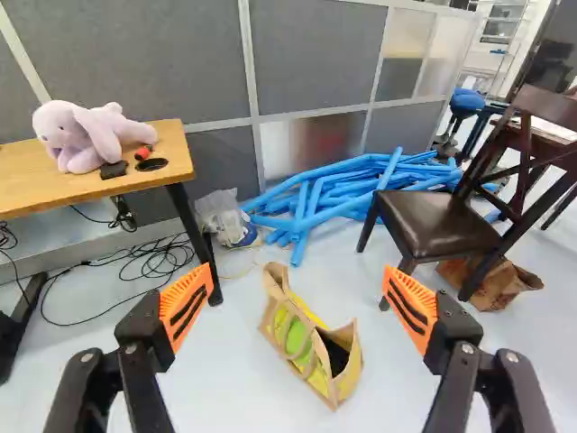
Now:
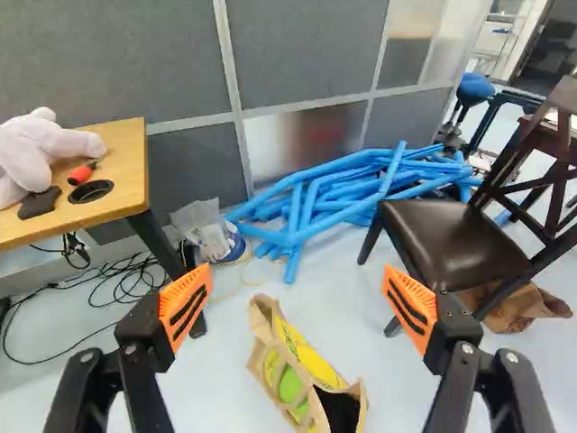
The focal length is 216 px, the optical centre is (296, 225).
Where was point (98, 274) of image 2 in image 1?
[128, 254]
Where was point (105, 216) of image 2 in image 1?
[165, 179]
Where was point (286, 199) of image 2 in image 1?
[293, 196]
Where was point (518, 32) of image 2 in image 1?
[515, 53]
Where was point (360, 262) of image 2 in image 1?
[358, 250]
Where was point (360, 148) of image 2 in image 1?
[360, 153]
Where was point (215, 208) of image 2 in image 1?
[234, 197]
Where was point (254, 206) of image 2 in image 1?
[265, 200]
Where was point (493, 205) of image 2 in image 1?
[482, 204]
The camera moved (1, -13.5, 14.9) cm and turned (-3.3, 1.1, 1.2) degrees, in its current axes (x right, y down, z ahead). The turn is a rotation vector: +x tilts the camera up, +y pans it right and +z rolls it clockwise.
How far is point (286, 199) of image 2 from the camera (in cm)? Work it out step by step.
Same point in image 1: (293, 196)
Lens distortion: small
With the camera's turn undone = (293, 196) rotated by (3.3, -1.1, -1.2) degrees = (288, 183)
Parallax in y = 183 - 199 = -16 px
Pixels from centre = 183 - 225 = -42 px
Depth = (focal length * move down - pixels from centre * move ahead) / parallax = (216 * (-13.5) - (-42) * 14.9) / (-16) = (-2916 - (-625.8)) / (-16) = -2290.2 / (-16) = 143.1 cm
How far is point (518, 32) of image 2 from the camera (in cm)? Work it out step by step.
Same point in image 1: (515, 53)
Lens distortion: too large to triangulate
Depth by eye: about 433.2 cm
